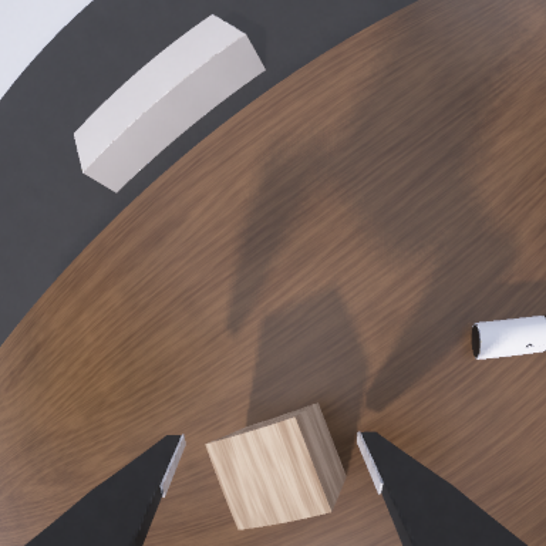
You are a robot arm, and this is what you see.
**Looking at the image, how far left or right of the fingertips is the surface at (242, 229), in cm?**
left 1.4

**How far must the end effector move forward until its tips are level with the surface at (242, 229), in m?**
0.058

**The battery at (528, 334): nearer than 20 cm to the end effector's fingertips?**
yes

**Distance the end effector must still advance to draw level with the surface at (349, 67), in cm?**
6.9

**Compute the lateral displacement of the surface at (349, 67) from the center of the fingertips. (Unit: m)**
right 0.046

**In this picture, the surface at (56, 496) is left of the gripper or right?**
left

